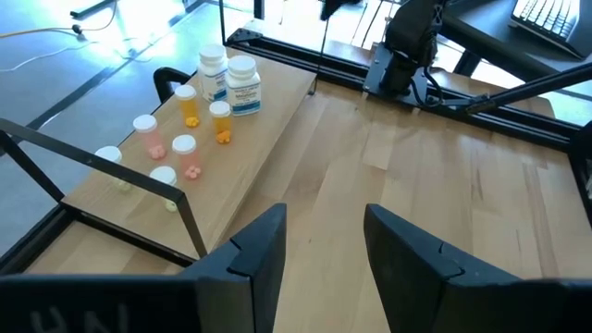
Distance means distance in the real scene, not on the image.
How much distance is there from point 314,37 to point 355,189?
0.446 m

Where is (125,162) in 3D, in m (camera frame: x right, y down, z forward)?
(-0.235, -0.009, 0.404)

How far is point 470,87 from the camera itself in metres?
0.679

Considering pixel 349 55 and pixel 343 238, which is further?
pixel 349 55

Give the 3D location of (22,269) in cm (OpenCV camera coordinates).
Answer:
(-32.2, 11.7, 34.6)

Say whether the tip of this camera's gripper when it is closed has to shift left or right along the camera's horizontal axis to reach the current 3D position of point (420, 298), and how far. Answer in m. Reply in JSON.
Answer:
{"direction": "right", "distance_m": 0.017}

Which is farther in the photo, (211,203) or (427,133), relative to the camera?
(427,133)

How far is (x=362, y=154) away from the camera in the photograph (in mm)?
522

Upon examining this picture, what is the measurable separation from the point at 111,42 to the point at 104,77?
39.4 centimetres

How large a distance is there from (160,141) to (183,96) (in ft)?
0.229

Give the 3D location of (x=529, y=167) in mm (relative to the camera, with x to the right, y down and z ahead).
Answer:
(423, -2, 541)

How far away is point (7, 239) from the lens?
99.4 cm

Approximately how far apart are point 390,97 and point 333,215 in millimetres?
292

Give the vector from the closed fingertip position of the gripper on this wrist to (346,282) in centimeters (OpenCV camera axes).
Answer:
(5.1, 12.5, 27.0)

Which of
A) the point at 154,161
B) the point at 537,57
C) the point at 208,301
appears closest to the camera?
the point at 208,301

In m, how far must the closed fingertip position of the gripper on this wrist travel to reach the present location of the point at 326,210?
0.337

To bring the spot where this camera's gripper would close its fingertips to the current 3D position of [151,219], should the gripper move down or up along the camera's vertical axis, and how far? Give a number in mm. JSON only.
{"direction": "down", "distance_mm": 41}

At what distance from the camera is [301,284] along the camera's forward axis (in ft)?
1.221

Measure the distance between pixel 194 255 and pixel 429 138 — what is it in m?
0.457

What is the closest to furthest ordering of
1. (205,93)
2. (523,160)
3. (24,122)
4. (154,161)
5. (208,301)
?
(208,301), (154,161), (205,93), (523,160), (24,122)

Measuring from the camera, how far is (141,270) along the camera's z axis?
36.1cm

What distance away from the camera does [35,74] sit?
1709mm

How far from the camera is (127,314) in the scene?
0.116ft

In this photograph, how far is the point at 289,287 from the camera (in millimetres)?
368

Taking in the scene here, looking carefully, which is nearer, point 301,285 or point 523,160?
point 301,285

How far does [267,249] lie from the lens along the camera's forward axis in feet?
0.238

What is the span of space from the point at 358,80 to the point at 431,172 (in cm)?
24.9
